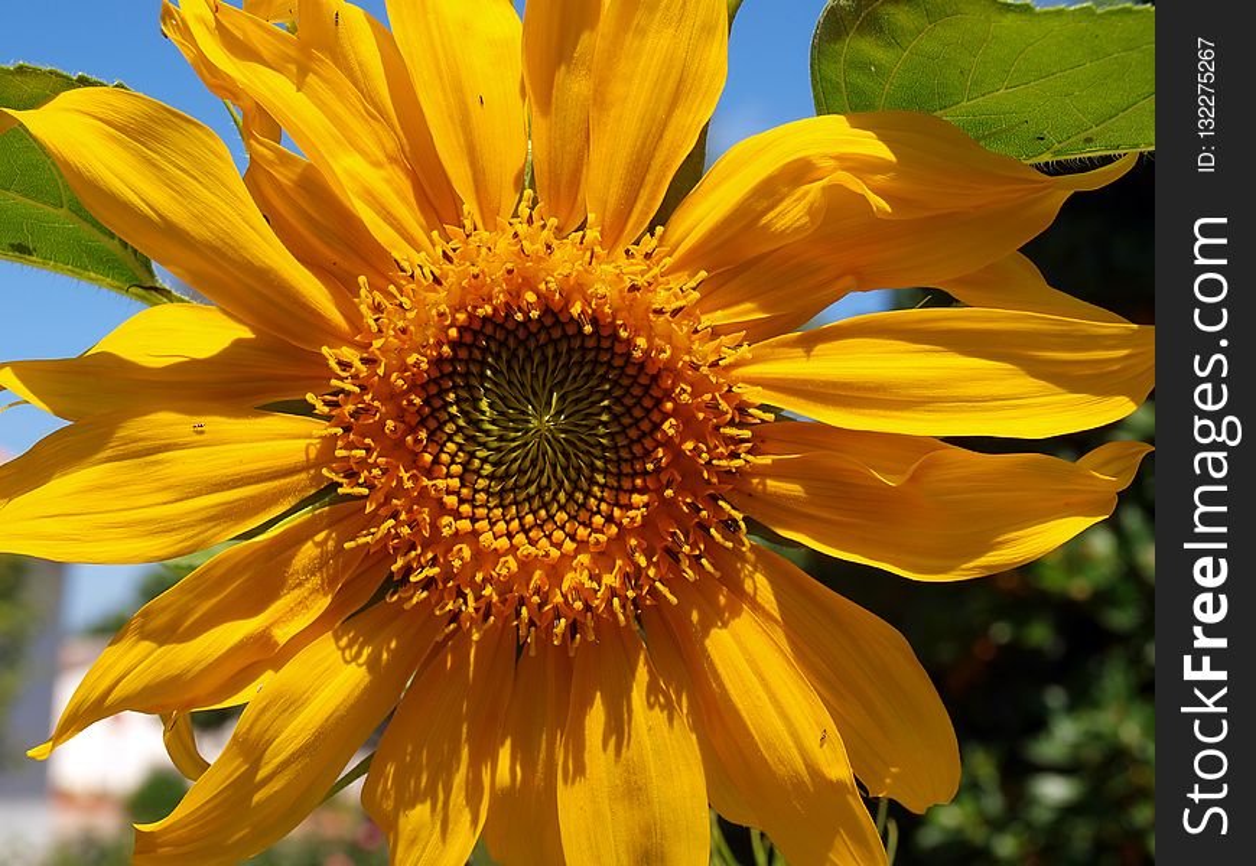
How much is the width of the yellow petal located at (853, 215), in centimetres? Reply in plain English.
Roughly 2.7 cm.
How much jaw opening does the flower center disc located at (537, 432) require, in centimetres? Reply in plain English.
Approximately 7.2 cm.
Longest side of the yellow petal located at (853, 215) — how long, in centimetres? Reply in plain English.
Around 7.3 cm long.
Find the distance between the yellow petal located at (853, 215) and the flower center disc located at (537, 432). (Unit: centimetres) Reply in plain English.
My estimate is 6.8 cm.
